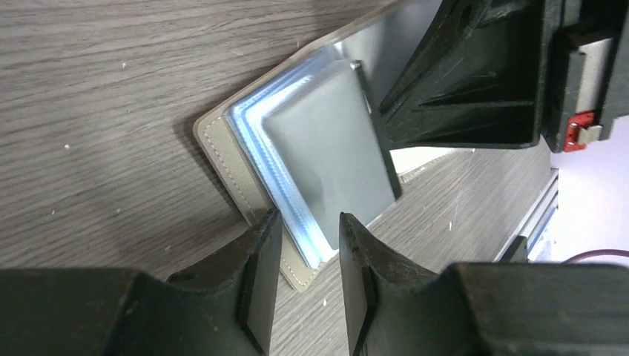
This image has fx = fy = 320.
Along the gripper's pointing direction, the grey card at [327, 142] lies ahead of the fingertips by 1.1 in.
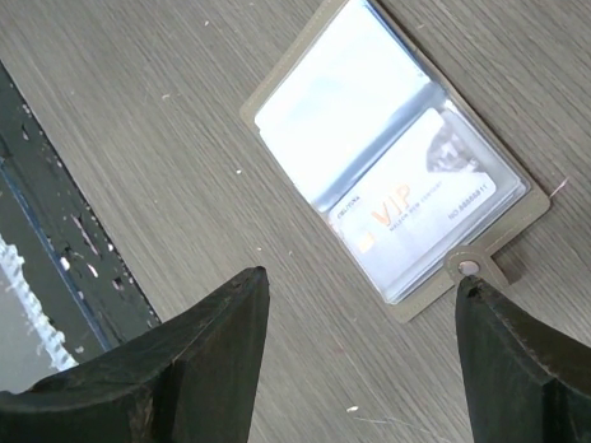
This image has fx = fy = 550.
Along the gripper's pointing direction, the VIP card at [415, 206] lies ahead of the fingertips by 4.0 in.
